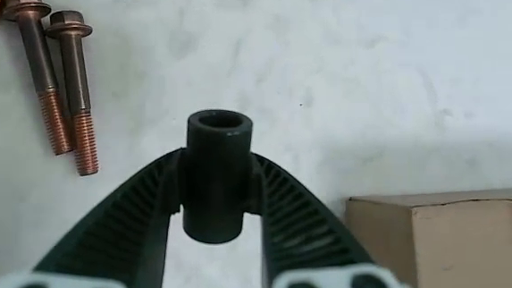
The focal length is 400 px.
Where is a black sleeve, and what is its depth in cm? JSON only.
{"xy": [218, 139], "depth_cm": 11.6}
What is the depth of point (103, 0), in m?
0.204
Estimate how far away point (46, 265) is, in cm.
8.2
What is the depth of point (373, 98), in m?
0.231
